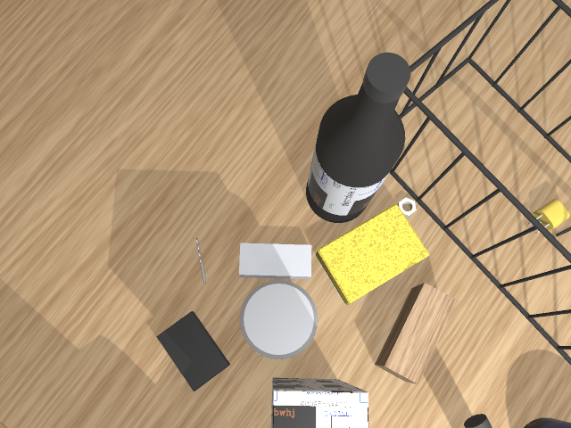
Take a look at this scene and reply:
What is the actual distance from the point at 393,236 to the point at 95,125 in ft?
1.245

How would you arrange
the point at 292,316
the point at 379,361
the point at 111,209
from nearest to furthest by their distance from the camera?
the point at 292,316, the point at 379,361, the point at 111,209

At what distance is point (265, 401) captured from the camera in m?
0.622

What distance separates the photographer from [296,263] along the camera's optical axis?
24.93 inches

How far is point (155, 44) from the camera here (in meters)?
0.719

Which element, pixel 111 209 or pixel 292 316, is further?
pixel 111 209

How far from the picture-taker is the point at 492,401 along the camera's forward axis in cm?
62.9

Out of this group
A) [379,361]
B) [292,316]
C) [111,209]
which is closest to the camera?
[292,316]

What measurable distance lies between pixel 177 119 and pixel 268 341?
31.0cm

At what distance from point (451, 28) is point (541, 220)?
0.270 m

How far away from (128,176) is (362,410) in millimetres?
399

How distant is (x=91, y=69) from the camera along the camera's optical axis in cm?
70.9

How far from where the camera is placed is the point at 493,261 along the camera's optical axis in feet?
2.183

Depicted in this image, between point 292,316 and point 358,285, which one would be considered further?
point 358,285

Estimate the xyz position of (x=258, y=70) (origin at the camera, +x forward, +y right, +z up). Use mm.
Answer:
(714, -34, 179)

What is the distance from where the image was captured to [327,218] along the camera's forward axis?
25.87 inches

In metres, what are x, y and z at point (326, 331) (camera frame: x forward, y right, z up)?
(0.642, 0.046, -0.132)

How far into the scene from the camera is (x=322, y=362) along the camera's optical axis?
0.634 m

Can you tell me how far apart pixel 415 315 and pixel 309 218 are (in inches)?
6.57

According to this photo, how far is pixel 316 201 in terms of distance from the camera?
628 mm

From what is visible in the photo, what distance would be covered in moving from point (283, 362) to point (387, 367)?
0.391 ft

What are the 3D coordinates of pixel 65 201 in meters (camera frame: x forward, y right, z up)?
(0.668, -0.258, 0.014)
